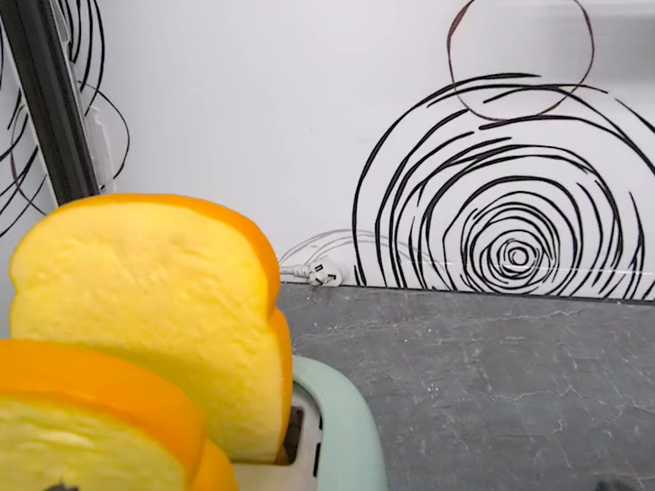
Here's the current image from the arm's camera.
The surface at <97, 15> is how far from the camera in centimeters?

The estimated depth of the surface at <97, 15> from the camera is 49.1 cm.

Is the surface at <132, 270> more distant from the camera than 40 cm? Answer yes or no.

no

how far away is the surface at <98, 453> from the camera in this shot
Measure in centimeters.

In camera coordinates, the surface at <98, 453> has a depth of 13.9 cm.

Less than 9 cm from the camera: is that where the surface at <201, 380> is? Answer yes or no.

no

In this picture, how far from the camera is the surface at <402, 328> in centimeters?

The distance from the camera to the surface at <402, 328> is 49.9 cm.

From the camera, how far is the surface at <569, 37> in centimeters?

The surface at <569, 37> has a depth from the camera of 44.3 cm.

